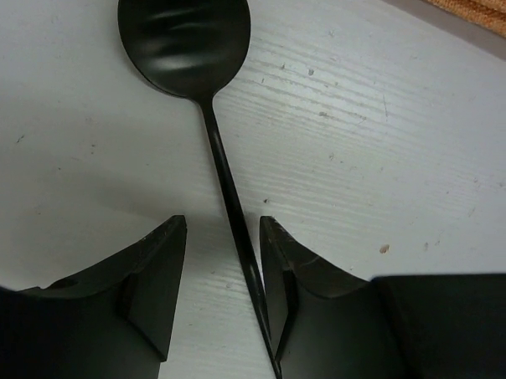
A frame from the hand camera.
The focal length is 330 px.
[request] From the viewpoint of someone looking out from the camera, is the cloth at column 478, row 2 on their left or right?
[reply] right
[request] If this image were split down the middle into two tiles, which tile would hold the part of the cloth at column 478, row 2, right or left?
[reply] right
